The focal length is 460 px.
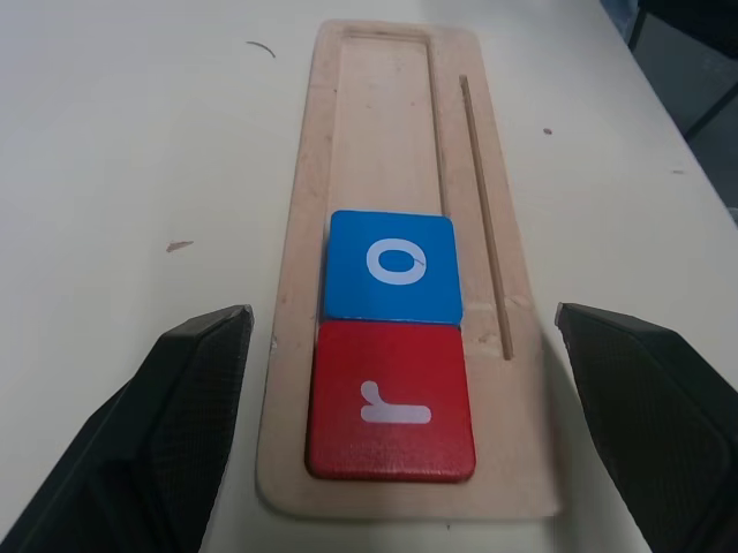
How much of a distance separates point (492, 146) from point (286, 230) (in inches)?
2.50

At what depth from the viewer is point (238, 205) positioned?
0.377 feet

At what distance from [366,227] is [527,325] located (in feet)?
0.131

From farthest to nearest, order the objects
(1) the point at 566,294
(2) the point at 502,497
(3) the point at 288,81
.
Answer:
(3) the point at 288,81, (1) the point at 566,294, (2) the point at 502,497

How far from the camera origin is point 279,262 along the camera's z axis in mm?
106

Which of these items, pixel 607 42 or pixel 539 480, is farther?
pixel 607 42

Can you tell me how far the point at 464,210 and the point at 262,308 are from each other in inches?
2.10

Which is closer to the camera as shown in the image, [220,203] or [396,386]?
[396,386]

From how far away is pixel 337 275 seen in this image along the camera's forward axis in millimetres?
92

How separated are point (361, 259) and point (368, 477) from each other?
0.138ft

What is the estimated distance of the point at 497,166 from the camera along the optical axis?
123 mm

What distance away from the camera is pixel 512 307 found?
9.7 centimetres

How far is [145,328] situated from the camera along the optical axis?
3.58 inches

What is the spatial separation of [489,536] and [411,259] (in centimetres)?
5.3

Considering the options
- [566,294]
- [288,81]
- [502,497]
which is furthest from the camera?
[288,81]

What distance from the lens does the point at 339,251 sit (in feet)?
0.313

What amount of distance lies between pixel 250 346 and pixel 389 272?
0.032 m

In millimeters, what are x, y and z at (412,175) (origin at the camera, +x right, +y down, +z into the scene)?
(12, -28, 122)

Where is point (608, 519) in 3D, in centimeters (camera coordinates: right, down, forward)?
(4.3, 4.3, 8.0)

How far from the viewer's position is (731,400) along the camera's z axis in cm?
6.1

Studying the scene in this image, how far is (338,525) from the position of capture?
7.6 cm

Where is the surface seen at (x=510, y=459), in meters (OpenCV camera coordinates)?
(0.025, 0.032, 0.079)

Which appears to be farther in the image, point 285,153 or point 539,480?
point 285,153
